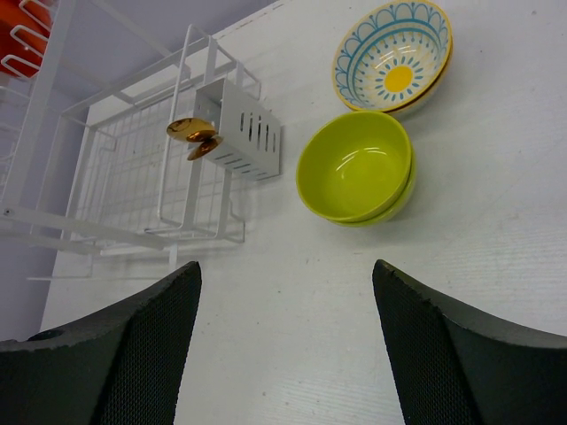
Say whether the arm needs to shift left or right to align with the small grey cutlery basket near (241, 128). left
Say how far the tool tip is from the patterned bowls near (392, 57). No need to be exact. 337 mm
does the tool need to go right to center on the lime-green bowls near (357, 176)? yes
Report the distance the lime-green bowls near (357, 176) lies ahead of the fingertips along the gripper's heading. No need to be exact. 192 mm
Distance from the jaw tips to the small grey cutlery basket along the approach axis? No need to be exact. 258 mm
